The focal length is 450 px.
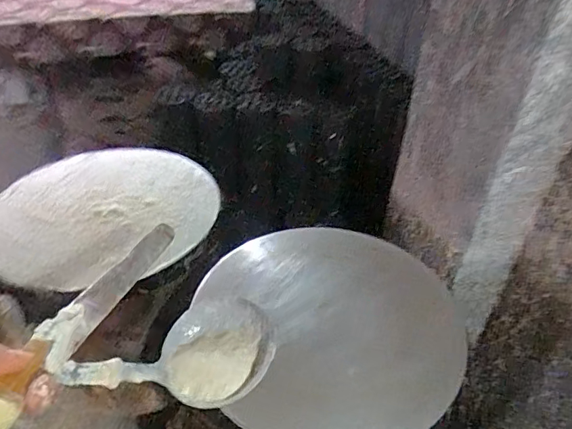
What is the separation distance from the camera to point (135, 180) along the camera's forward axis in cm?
88.0

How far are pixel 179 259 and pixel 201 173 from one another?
0.229 meters

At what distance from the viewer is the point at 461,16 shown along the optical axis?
70.2 cm

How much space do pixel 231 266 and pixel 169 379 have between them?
36.1cm

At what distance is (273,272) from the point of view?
0.719 meters

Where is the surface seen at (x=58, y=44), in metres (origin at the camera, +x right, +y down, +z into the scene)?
(-0.846, -0.634, 1.747)

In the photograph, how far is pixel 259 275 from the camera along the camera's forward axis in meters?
0.710

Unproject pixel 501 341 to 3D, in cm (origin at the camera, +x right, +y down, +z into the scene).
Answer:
(43.5, 25.6, 88.3)

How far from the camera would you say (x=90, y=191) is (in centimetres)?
85.0

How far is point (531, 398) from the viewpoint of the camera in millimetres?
821

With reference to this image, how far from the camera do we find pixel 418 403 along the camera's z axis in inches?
20.87

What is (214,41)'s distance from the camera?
75.66 inches

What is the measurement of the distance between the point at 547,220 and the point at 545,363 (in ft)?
0.898

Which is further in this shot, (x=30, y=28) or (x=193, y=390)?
(x=30, y=28)

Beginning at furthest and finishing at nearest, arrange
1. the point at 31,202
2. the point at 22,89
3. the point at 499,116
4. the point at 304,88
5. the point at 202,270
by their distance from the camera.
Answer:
the point at 22,89
the point at 304,88
the point at 31,202
the point at 202,270
the point at 499,116

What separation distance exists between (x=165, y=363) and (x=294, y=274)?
1.143ft

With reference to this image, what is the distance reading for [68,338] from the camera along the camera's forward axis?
34.3 centimetres

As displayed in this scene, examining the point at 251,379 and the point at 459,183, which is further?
the point at 459,183

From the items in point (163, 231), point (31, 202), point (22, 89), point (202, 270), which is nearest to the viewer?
point (163, 231)

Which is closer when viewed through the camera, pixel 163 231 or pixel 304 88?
pixel 163 231

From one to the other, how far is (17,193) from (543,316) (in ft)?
3.156

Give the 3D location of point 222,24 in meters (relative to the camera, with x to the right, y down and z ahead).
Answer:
(-0.263, -0.793, 1.914)

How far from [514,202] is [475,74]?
0.673 ft
